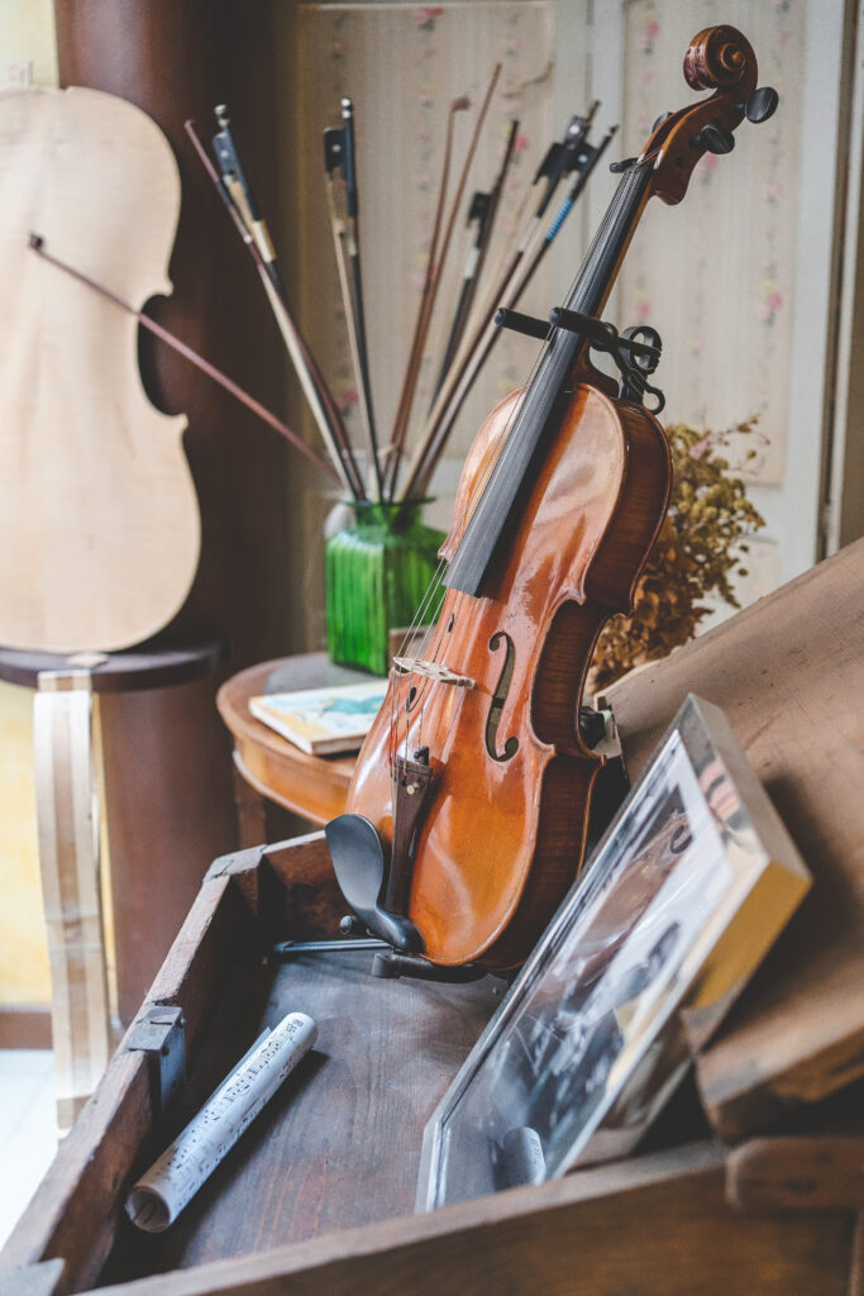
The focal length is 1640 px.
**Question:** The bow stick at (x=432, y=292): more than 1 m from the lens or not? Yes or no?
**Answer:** Yes.

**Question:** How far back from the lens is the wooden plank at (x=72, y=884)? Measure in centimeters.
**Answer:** It's 155.2 cm away.

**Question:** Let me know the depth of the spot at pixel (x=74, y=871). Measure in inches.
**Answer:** 60.8 in from the camera.

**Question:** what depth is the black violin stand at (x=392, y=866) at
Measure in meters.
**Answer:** It's about 0.987 m away.

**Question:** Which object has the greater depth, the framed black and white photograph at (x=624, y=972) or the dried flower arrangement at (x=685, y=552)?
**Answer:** It would be the dried flower arrangement.

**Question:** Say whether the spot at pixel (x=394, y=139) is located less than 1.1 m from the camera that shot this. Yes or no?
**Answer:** No.

